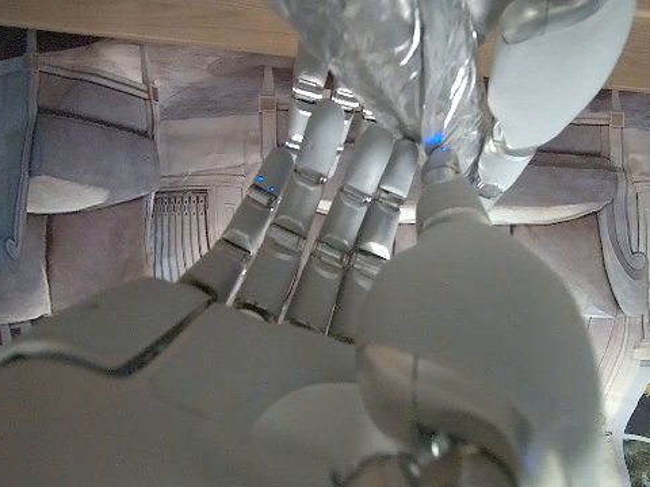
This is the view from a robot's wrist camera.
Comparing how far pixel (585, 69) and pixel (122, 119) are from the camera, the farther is pixel (122, 119).
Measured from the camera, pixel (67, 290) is 52.6 cm away.
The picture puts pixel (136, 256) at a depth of 52.8 cm.
